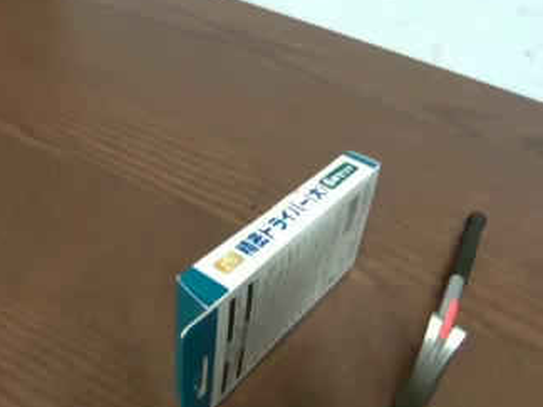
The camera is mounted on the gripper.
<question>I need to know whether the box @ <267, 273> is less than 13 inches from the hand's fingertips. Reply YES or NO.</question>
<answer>YES</answer>
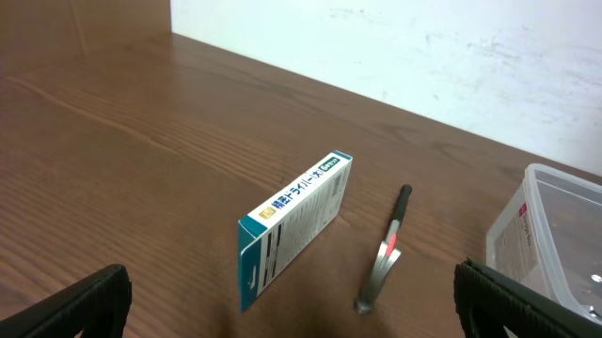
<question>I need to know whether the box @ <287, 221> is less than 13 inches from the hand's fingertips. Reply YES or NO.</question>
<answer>YES</answer>
